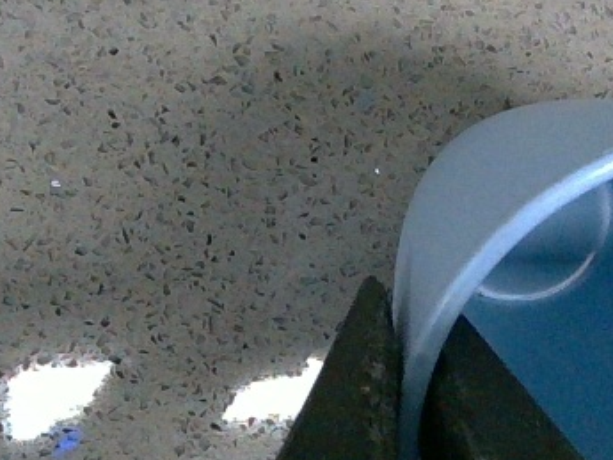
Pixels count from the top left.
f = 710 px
[request] what depth is the surface at <331, 372> at
Reply in plain English.
[reply] It's about 3.2in away.
[request] Distance of the surface at <569, 64> from the lens? Reply in plain English.
[reply] I'd say 7.5in.
[request] Is the surface at <148, 430> less than 4in away from where the picture was taken? Return a boolean.
[reply] False
[request] Compute the depth of the surface at <183, 222> in camera coordinates. Reply in plain English.
[reply] About 6.8in from the camera.
[request] What's the camera depth reading for the surface at <192, 121>? Reply in plain English.
[reply] It's 6.8in away.
[request] The surface at <87, 309> is how far from the camera? Reply in plain English.
[reply] The surface at <87, 309> sits about 6.7in away.
[request] The surface at <148, 430> to the surface at <192, 121>, how far? Reply in plain English.
[reply] 2.9in
